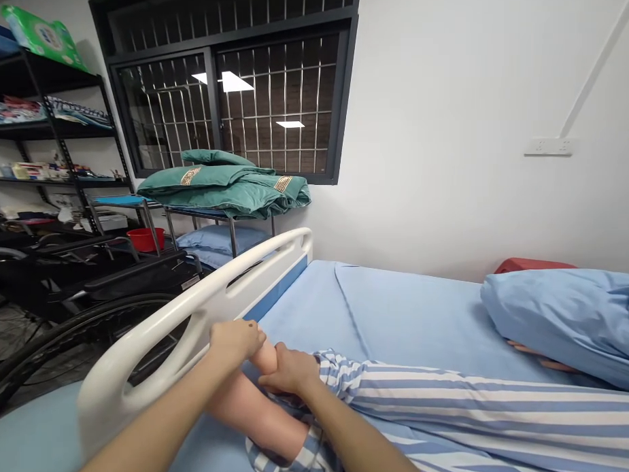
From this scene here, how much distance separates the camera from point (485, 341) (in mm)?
620

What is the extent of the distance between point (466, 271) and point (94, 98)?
297.0cm

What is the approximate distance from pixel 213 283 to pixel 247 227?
112.6cm

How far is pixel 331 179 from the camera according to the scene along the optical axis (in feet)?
4.297

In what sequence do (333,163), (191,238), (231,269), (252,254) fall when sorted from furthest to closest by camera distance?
(191,238) → (333,163) → (252,254) → (231,269)

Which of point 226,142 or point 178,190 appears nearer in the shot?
point 178,190

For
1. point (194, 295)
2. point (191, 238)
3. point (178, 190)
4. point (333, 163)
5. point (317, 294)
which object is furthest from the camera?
point (191, 238)

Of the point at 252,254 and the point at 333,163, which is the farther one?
the point at 333,163

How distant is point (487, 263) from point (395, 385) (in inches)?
51.37

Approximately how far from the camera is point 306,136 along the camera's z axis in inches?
74.62

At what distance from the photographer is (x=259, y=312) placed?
0.610m

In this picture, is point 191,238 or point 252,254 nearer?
point 252,254

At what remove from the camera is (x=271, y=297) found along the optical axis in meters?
0.665

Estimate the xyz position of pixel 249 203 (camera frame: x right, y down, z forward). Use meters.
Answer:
(-0.285, -0.190, 0.897)

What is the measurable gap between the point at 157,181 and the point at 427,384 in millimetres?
1517

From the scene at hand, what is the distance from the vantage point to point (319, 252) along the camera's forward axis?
1.569 metres

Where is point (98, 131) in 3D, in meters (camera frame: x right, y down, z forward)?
(-1.629, -1.043, 1.477)

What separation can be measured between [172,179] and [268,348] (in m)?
1.198

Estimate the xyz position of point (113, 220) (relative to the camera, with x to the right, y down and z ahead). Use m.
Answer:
(-1.774, -0.179, 1.758)

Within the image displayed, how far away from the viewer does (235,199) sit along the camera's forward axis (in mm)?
890

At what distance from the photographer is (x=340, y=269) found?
95.7 cm

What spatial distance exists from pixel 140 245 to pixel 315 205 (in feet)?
4.932

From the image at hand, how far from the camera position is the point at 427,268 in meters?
1.365
